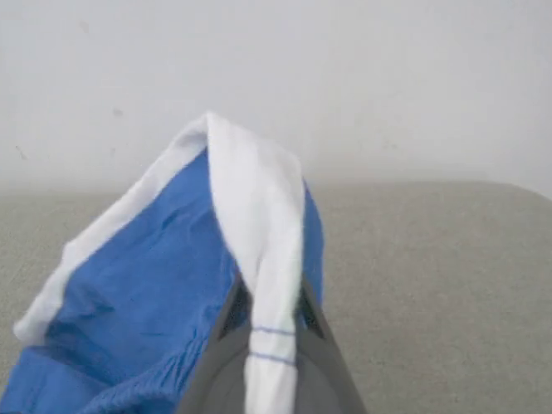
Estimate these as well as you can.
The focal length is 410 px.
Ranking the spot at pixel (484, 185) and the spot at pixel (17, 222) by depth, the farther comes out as the spot at pixel (484, 185).
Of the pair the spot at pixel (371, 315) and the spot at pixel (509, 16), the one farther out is the spot at pixel (509, 16).
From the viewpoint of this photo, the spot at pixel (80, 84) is 42.5 cm away.
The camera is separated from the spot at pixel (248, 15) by 39.2 cm.
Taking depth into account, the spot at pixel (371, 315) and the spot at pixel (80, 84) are 36.4 cm apart.
